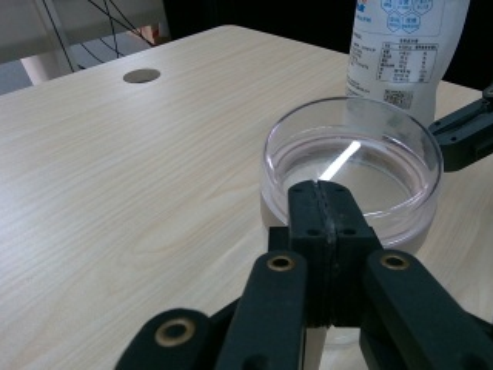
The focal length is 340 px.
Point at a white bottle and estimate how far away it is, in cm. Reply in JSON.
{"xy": [405, 30], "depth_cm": 22.6}
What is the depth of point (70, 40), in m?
1.39
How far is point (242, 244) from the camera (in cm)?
24.1
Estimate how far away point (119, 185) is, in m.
0.28
